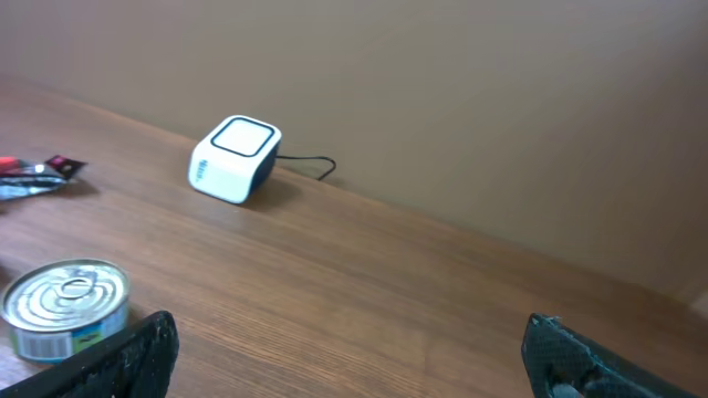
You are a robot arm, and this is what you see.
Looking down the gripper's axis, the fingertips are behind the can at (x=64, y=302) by 12.7 centimeters.
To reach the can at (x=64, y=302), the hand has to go left.
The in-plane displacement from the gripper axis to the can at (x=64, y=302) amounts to 20.5 centimeters to the left and 10.2 centimeters down.
